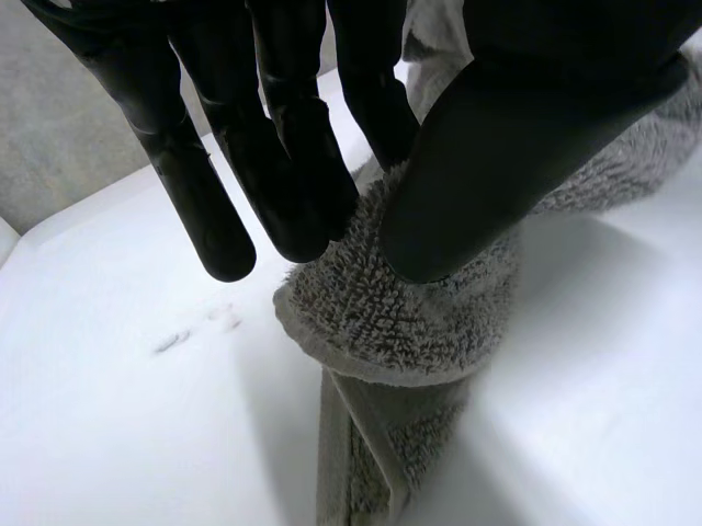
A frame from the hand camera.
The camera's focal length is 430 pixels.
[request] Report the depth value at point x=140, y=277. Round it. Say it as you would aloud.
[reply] Sixteen inches
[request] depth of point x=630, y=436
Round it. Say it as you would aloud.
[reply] Six inches
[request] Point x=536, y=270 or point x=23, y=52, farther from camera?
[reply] Point x=23, y=52
